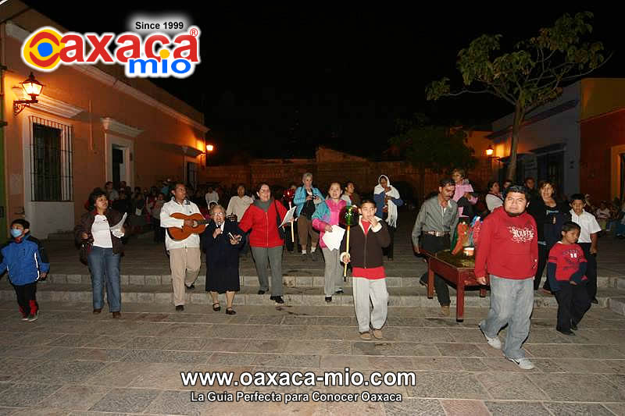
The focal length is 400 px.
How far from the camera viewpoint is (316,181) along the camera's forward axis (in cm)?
2775

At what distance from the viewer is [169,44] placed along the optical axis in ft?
38.1

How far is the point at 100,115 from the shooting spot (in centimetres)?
1378

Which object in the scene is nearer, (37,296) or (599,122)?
(37,296)

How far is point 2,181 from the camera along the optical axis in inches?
388

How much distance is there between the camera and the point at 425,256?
6.55 meters

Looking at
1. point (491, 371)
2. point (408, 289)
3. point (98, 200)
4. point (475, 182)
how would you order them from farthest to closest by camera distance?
point (475, 182) → point (408, 289) → point (98, 200) → point (491, 371)

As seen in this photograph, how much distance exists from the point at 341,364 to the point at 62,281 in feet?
20.7

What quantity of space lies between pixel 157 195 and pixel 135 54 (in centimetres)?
445

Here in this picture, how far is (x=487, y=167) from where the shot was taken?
27656mm

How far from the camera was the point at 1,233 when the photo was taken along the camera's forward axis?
9.80m

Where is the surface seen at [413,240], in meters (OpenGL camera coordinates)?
(1.57, -0.50, -6.23)

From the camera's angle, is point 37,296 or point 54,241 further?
point 54,241

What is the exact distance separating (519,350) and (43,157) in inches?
496

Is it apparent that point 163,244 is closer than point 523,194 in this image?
No

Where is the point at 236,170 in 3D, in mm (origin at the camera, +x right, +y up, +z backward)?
(-5172, 2546, -27203)

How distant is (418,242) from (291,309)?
2.33m

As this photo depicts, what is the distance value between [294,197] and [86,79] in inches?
378

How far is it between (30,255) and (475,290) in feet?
23.9

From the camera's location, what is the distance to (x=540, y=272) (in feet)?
22.2

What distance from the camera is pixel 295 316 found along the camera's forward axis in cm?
617

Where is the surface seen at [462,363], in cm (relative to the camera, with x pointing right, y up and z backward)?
(165, -170, -439)

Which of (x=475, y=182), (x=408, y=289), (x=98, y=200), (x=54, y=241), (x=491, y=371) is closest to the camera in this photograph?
(x=491, y=371)
